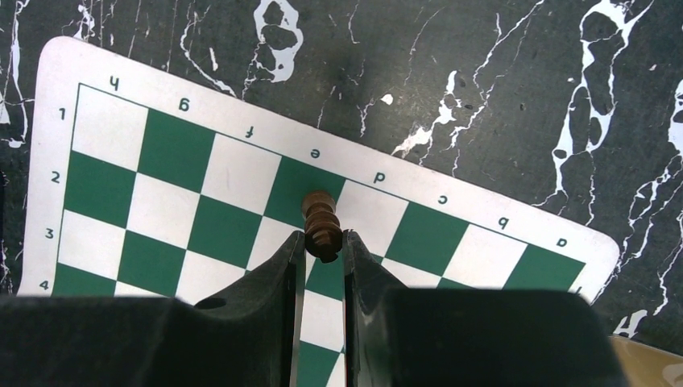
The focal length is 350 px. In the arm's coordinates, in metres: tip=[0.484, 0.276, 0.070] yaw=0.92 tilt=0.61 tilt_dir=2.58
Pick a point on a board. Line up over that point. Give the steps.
Board: at (174, 173)
Where the gripper would land: (323, 238)
Gap right in the picture ≈ -0.087 m
Gap up in the picture ≈ 0.018 m
Picture right, in the arm's axes = (cos(yaw), sin(yaw)) = (cos(0.92), sin(0.92)) = (0.606, 0.796)
Picture up, in the arm's axes = (-sin(yaw), cos(yaw)) = (-0.796, 0.606)
Move = gap right * picture right + gap up * picture up = -0.087 * (0.606, 0.796) + 0.018 * (-0.796, 0.606) = (-0.067, -0.058) m
Goal = tip + move = (0.484, 0.276) + (-0.067, -0.058) = (0.417, 0.218) m
Distance to move = sqrt((-0.067)^2 + (-0.058)^2) = 0.089 m
Lined up before moving (within 0.02 m)? 0.089 >= 0.02, so no
